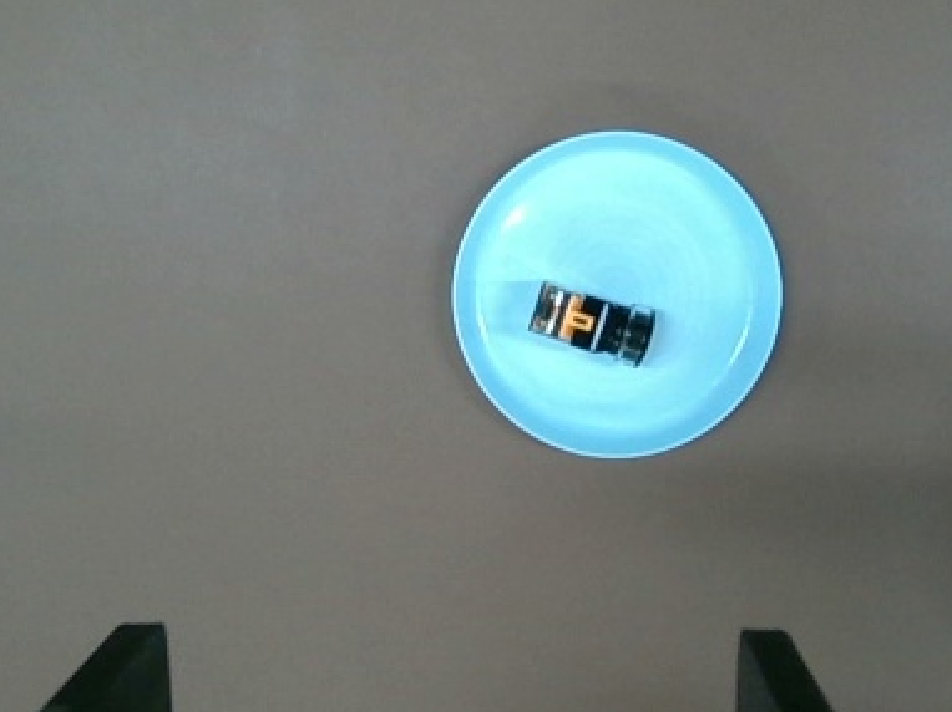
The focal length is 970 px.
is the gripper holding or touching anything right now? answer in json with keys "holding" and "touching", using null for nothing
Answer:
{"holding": null, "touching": null}
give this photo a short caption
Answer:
small black and orange object on a blue plate
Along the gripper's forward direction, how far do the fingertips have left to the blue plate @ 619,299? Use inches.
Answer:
roughly 15.8 inches
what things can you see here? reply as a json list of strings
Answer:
["blue plate", "small black and orange object", "grey-brown surface", "black gripper fingers"]
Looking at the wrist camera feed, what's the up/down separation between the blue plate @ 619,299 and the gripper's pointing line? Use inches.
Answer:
1.5 inches up
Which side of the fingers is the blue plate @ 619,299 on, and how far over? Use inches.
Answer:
2.8 inches to the right
